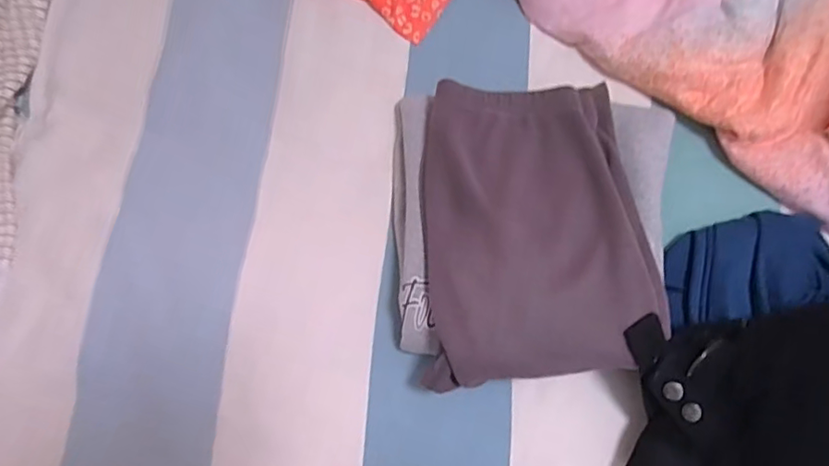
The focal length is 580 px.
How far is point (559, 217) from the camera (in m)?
0.540
